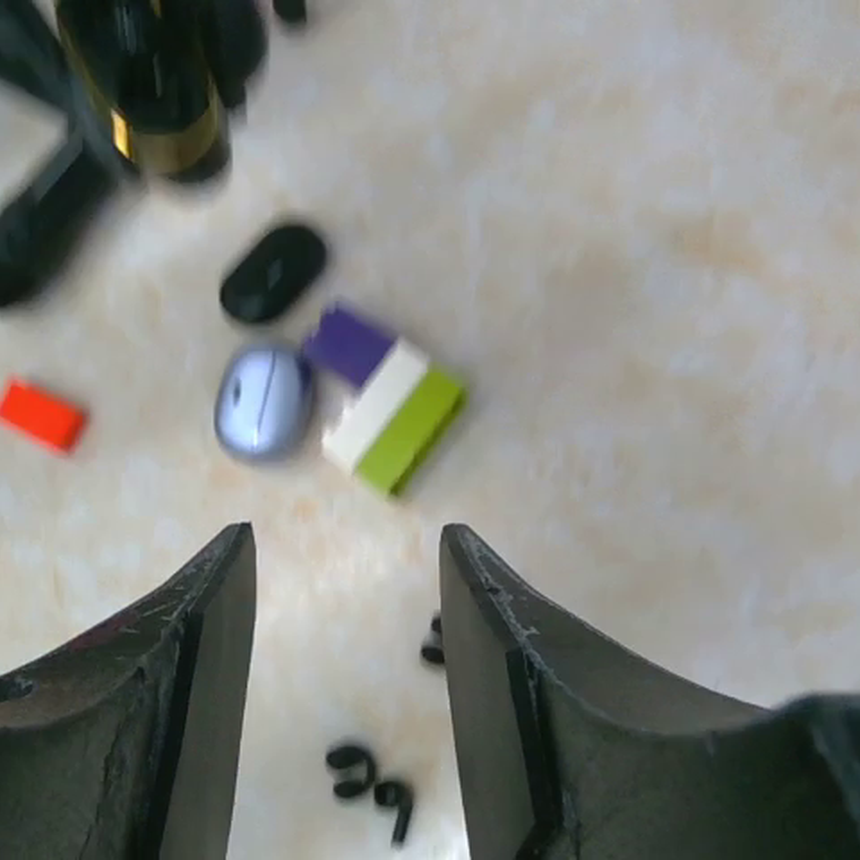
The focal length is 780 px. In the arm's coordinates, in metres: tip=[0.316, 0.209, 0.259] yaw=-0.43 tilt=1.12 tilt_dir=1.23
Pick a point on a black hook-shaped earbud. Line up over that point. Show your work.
Black hook-shaped earbud: at (393, 792)
Where the gripper would land: (448, 592)
Error right in the image ≈ -0.029 m
Error up in the image ≈ -0.091 m
Image right, in the arm's axes = (cos(yaw), sin(yaw)) = (cos(-0.43), sin(-0.43)) = (0.909, -0.417)
Image up, in the arm's axes = (-sin(yaw), cos(yaw)) = (0.417, 0.909)
Move = error right · image right + error up · image up = -0.029 · (0.909, -0.417) + (-0.091) · (0.417, 0.909) = (-0.064, -0.071) m
New position = tip + move = (0.316, 0.209) + (-0.064, -0.071) = (0.252, 0.138) m
Length of the move = √((-0.064)² + (-0.071)²) = 0.096 m
Lined up already (within 0.02 m)? 0.096 ≥ 0.02, so no
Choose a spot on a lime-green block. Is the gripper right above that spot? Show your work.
Lime-green block: at (393, 457)
Where the gripper would land: (448, 592)
Error right in the image ≈ -0.023 m
Error up in the image ≈ 0.061 m
Image right, in the arm's axes = (cos(yaw), sin(yaw)) = (cos(-0.43), sin(-0.43)) = (0.909, -0.417)
Image up, in the arm's axes = (-sin(yaw), cos(yaw)) = (0.417, 0.909)
Move = error right · image right + error up · image up = -0.023 · (0.909, -0.417) + 0.061 · (0.417, 0.909) = (0.005, 0.065) m
New position = tip + move = (0.316, 0.209) + (0.005, 0.065) = (0.321, 0.274) m
Length of the move = √(0.005² + 0.065²) = 0.065 m
Lined up (within 0.02 m)? 0.065 ≥ 0.02, so no
